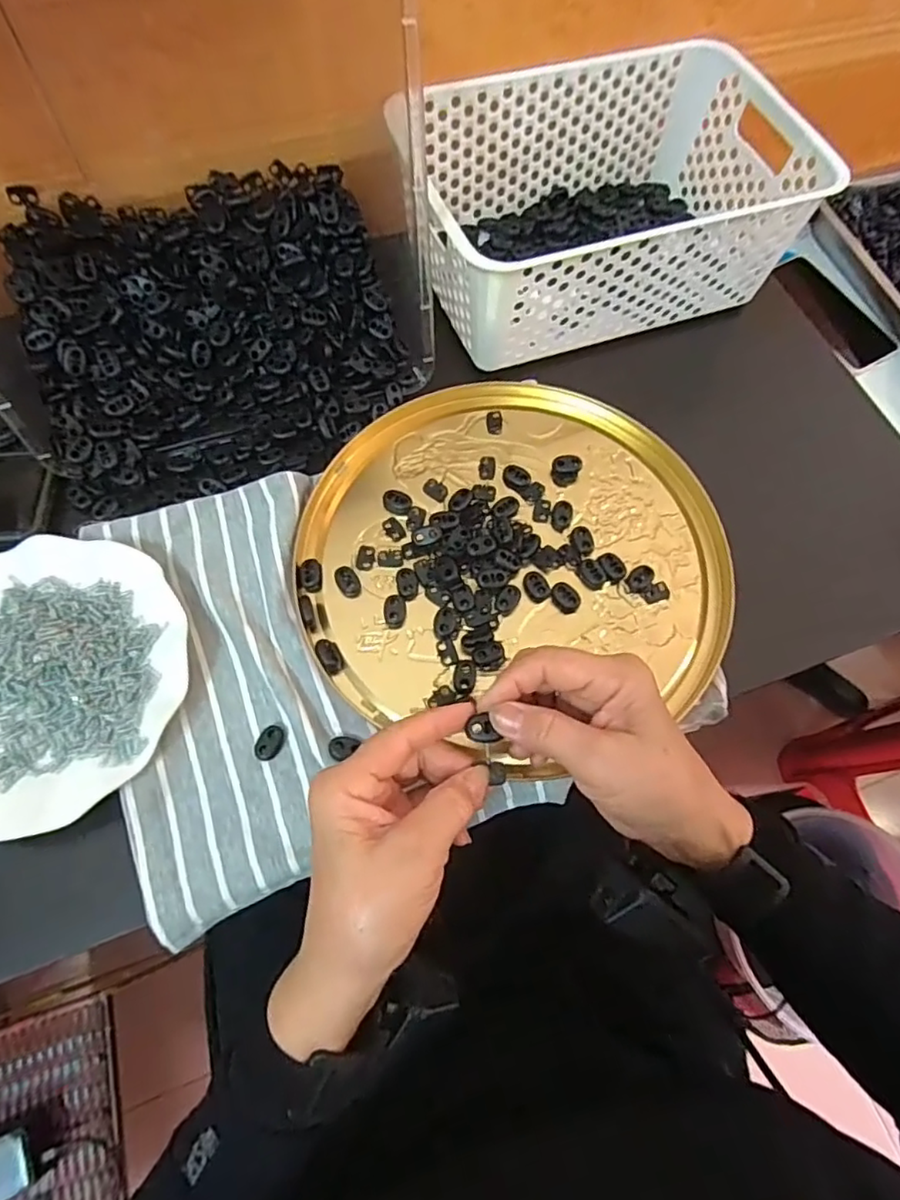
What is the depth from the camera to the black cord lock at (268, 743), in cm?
37.6
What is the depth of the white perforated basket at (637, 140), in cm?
50.3
